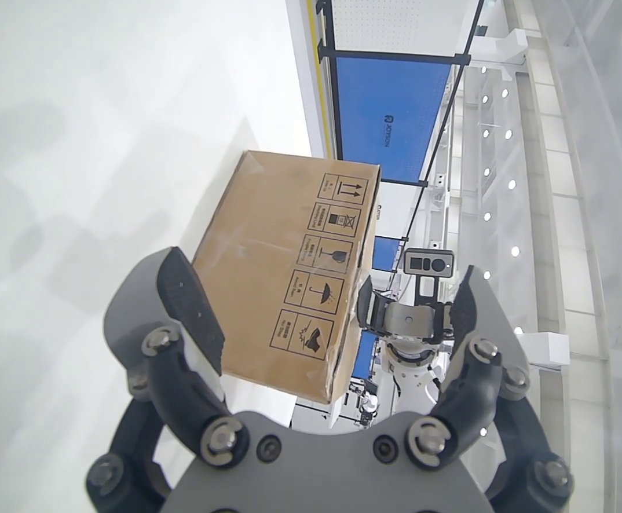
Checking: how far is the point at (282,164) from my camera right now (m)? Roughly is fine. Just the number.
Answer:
0.3
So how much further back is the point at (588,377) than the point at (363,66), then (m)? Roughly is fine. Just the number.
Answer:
2.0
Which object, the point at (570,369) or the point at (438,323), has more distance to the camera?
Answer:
point at (570,369)
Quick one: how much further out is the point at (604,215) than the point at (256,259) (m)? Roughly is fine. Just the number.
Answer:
4.0
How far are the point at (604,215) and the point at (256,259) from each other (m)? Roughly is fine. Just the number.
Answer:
6.5
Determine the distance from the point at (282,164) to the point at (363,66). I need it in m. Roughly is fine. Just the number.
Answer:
2.4
